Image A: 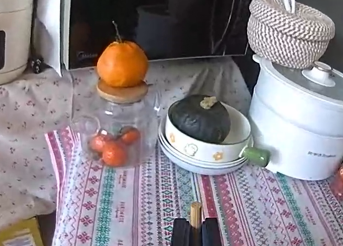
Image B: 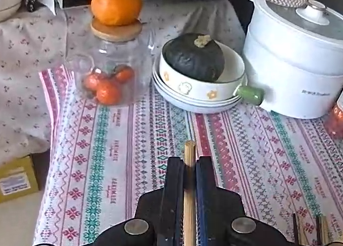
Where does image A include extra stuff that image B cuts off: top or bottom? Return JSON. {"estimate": "top"}
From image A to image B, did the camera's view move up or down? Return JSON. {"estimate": "down"}
